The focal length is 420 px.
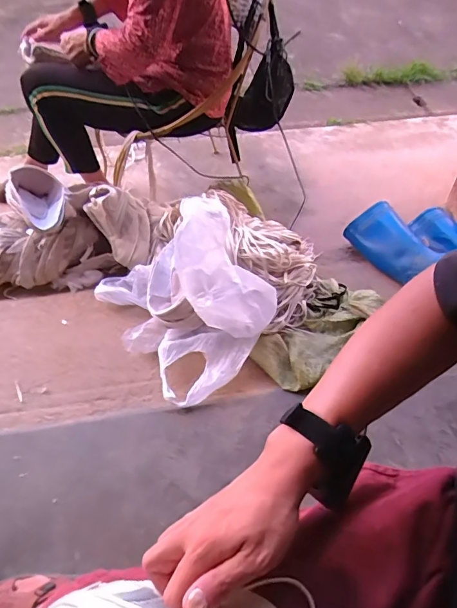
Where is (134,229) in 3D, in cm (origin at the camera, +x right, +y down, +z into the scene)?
(-24.0, -19.1, 109.1)

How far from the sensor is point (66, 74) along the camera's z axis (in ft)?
3.430

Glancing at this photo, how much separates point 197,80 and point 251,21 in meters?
0.195

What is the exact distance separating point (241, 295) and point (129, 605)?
0.612m

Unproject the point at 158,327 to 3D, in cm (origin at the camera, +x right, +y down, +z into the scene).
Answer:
(-16.9, 5.7, 103.1)

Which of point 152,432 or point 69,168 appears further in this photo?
point 69,168

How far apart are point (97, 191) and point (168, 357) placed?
45.5cm

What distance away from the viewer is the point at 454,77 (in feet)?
5.669

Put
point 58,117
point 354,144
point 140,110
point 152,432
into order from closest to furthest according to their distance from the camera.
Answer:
point 152,432 < point 140,110 < point 58,117 < point 354,144

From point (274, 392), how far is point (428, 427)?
1.067 ft

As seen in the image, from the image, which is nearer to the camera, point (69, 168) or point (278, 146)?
point (69, 168)

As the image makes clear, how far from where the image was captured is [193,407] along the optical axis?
36.29 inches

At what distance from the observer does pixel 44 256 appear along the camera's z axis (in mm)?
1144

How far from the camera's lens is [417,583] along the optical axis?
357 mm

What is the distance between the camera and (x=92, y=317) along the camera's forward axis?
3.548 ft

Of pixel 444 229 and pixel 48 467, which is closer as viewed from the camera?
pixel 48 467

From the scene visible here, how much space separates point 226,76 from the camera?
102.7 centimetres

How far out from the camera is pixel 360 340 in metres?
0.374

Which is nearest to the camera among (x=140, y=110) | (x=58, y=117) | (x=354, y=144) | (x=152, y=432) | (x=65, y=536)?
(x=65, y=536)

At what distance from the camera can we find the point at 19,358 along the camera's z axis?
1018mm

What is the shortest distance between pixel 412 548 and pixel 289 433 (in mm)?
151

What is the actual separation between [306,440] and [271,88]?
3.203 ft

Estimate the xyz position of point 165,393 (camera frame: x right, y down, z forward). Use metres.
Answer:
(-0.135, 0.192, 0.915)
